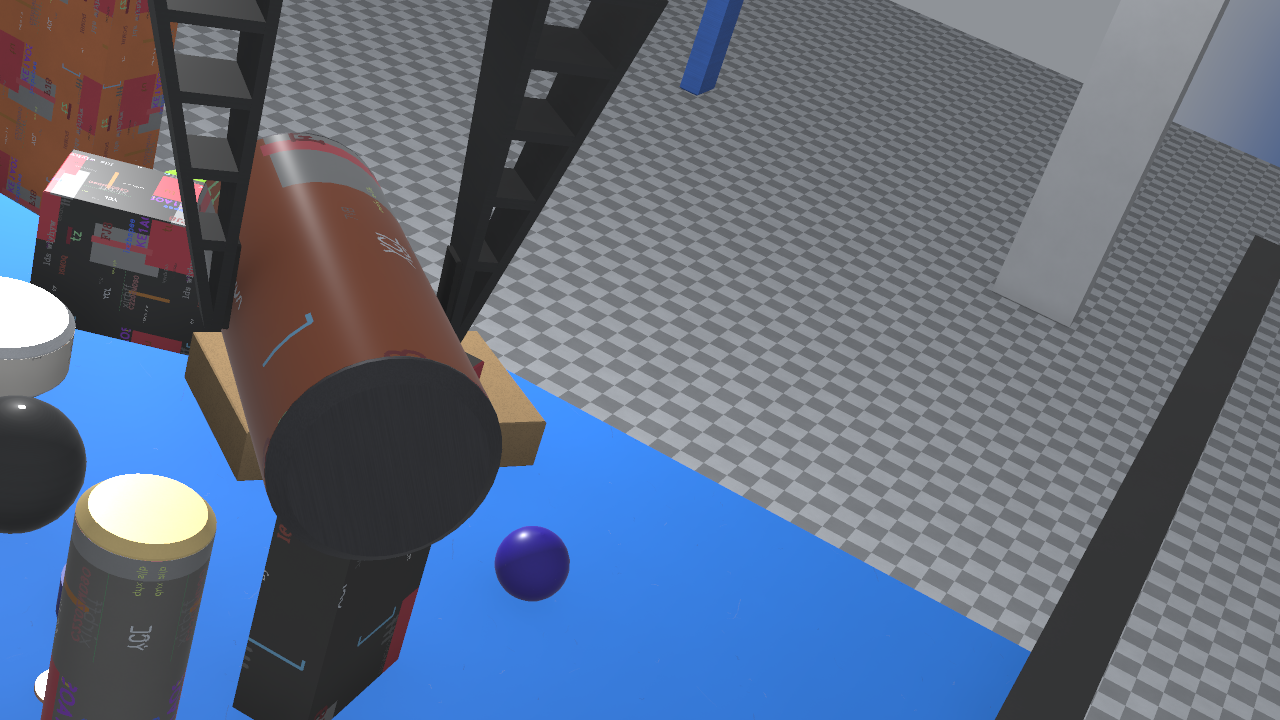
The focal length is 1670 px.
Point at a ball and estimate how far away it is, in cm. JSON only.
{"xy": [532, 563], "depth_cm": 86.3}
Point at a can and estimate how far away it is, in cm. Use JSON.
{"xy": [349, 361], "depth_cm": 35.5}
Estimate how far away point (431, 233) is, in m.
2.816
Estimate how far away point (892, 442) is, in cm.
265.3
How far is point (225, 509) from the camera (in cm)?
87.9
